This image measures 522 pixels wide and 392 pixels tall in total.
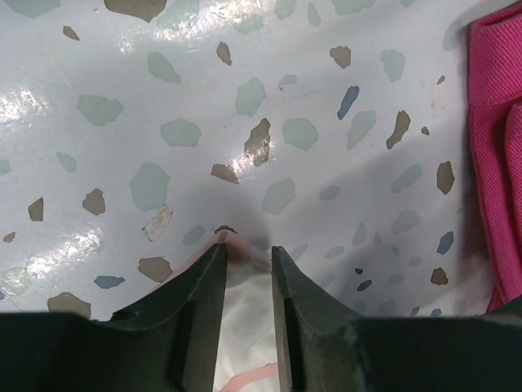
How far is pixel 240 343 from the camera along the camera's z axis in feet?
0.551

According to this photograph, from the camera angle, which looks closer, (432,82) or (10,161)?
(10,161)

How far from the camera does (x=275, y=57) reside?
0.426ft

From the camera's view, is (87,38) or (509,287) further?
(509,287)

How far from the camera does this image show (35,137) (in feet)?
0.373

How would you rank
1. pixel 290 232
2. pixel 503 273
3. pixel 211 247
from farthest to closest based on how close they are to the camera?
pixel 503 273 > pixel 290 232 > pixel 211 247

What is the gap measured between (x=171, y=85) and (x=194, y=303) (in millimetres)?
83

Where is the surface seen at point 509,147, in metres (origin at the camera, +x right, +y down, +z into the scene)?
(0.125, -0.026, 0.161)

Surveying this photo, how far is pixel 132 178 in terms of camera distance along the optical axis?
5.07 inches

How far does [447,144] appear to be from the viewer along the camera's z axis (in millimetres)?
173

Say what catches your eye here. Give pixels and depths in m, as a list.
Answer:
- magenta cloth (498, 163): 0.170 m

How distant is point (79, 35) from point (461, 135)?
18.5 centimetres

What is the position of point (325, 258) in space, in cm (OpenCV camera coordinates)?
(3.3, 3.3, 17.4)

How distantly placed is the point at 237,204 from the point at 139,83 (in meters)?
0.064

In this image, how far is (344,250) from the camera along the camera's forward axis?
177 millimetres

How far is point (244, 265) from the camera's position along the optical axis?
6.19 inches

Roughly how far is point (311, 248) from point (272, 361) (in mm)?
70

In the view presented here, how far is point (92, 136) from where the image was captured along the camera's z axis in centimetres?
11.9
